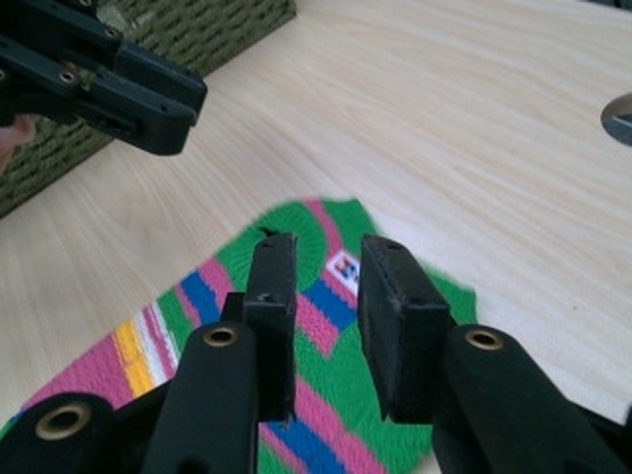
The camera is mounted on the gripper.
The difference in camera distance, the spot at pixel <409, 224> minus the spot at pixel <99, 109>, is 9.8cm.
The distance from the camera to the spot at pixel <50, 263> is 30.9cm.
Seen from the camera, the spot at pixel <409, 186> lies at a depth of 27.4cm.
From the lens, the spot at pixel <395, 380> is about 7.6cm away.
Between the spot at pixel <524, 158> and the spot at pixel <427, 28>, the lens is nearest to the spot at pixel <524, 158>.
